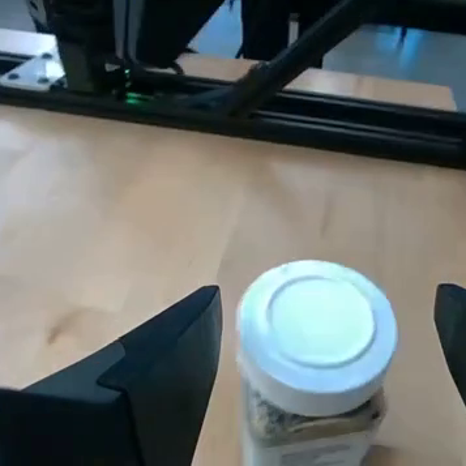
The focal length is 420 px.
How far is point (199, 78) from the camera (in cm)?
42.5
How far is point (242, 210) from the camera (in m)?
0.31
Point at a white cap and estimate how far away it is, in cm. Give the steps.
Pixel: (317, 328)
Endpoints: (239, 338), (396, 338)
Apparent size = 396 - 239 = 157 px
Actual size ≈ 4.3 cm
Distance = focal length * actual size / apparent size = 420 * 4.3 / 157 = 11.5 cm
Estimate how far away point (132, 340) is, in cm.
7.4
